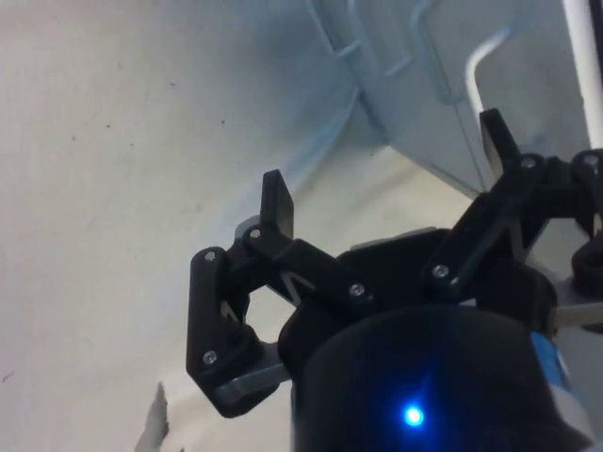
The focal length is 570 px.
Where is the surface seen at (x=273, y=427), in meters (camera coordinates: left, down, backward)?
(0.038, 0.247, -0.741)

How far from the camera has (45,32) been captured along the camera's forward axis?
442mm

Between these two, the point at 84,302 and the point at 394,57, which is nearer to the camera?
the point at 394,57

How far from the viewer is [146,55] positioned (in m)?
0.477

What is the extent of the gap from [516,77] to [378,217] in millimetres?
378

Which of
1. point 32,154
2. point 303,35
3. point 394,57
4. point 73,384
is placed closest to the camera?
point 394,57

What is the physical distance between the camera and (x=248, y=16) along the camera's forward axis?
494 millimetres

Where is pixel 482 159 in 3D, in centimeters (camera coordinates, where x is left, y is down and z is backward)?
(-13.1, -5.6, -42.1)

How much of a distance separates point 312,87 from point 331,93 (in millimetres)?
22

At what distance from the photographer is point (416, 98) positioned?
452mm

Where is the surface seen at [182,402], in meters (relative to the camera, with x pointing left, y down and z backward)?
(0.138, 0.190, -0.657)

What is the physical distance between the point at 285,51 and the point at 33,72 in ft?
0.690

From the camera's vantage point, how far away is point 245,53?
1.664 ft

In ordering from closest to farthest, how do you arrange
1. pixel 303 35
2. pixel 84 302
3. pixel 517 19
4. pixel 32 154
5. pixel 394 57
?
pixel 517 19
pixel 394 57
pixel 32 154
pixel 303 35
pixel 84 302

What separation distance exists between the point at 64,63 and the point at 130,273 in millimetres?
203

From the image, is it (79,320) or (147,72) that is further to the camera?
(79,320)

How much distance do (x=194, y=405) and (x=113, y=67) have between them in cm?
38.9

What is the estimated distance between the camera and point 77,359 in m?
0.581

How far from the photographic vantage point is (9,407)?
576 mm

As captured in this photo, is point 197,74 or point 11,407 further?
point 11,407

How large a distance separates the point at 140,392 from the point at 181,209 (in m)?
0.220

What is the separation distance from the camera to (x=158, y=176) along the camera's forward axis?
0.528 meters

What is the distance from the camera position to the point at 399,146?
580mm
